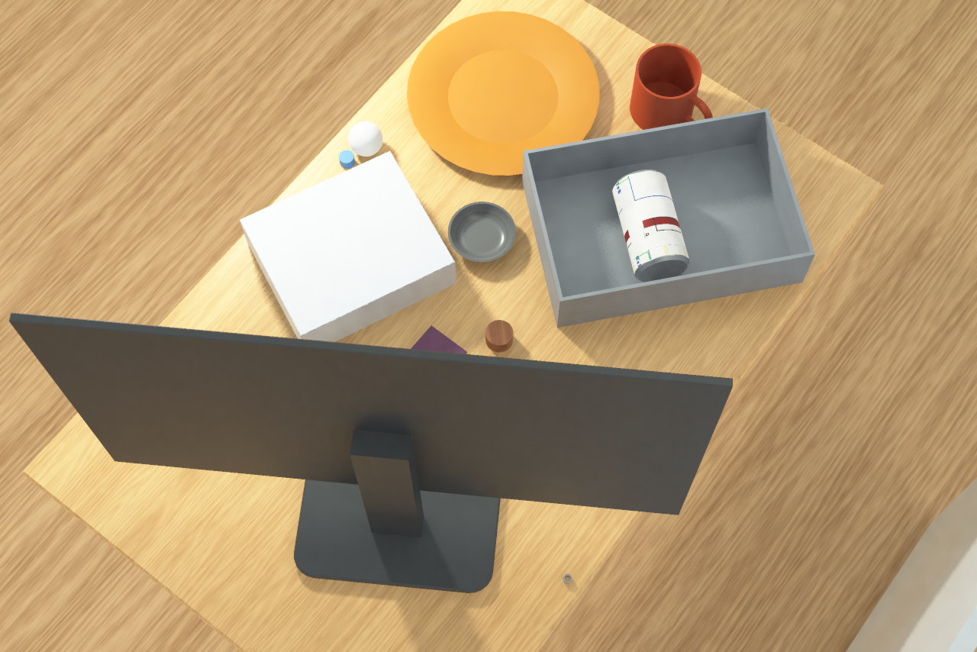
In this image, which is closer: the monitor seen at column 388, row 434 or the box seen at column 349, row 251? the monitor
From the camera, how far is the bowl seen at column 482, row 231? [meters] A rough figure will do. 1.8 m
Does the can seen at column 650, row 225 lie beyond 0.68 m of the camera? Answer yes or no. yes
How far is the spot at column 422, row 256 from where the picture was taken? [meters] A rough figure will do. 1.7 m
